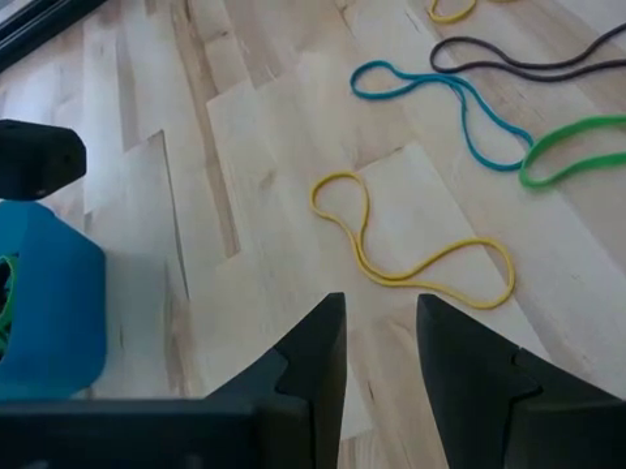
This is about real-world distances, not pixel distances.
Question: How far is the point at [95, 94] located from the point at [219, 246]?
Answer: Approx. 270 mm.

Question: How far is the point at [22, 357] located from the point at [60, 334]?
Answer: Approx. 28 mm.

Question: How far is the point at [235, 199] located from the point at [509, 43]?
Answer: Approx. 205 mm.

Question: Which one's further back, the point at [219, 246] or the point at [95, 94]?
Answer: The point at [95, 94].

